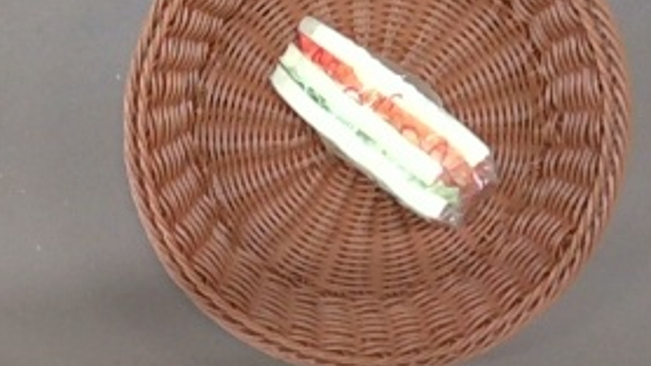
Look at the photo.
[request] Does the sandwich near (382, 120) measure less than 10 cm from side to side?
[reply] yes
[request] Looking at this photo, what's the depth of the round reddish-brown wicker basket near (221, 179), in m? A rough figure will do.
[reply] 0.58 m
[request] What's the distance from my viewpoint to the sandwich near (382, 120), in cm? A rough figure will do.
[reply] 48 cm
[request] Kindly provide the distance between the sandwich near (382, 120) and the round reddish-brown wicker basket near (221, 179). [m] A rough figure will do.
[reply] 0.13 m
